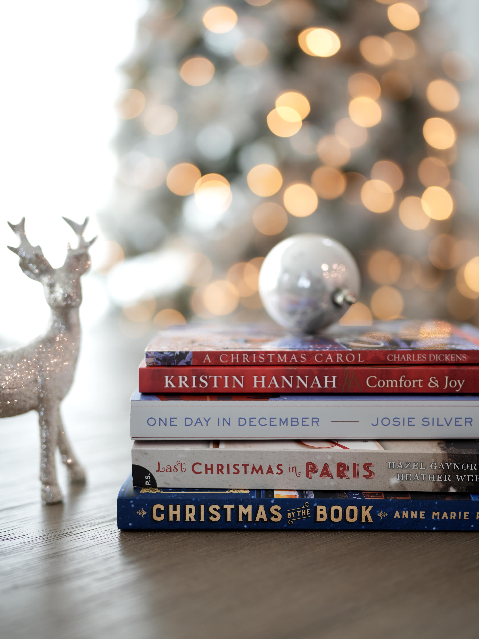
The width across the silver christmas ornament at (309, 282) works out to 5.0 centimetres.
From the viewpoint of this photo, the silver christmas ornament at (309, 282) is 34.7 centimetres away.
